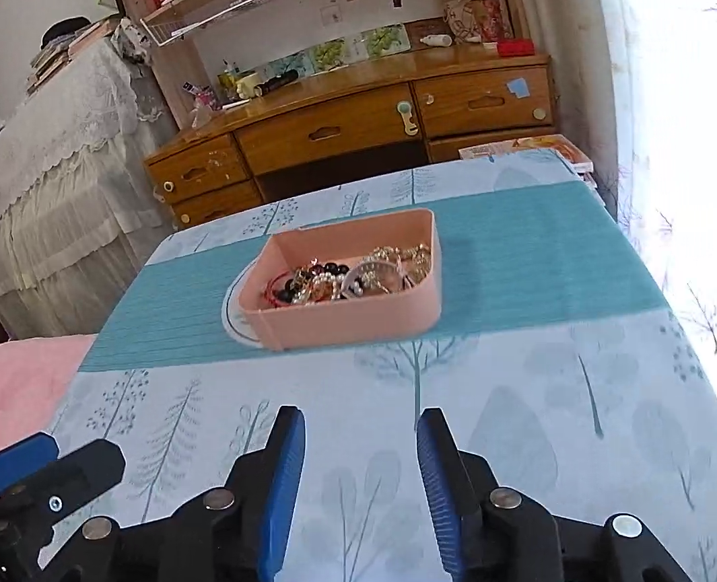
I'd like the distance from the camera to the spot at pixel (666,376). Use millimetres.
The spot at pixel (666,376) appears at a camera distance of 204 millimetres.
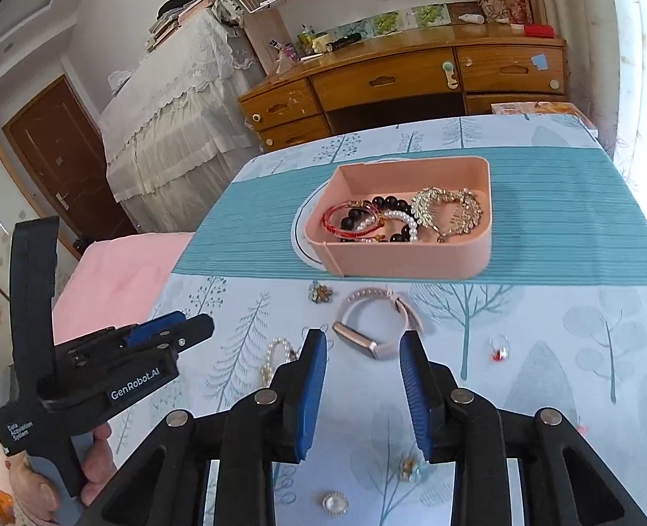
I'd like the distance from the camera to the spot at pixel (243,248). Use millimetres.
The spot at pixel (243,248) appears at a camera distance of 394 millimetres.
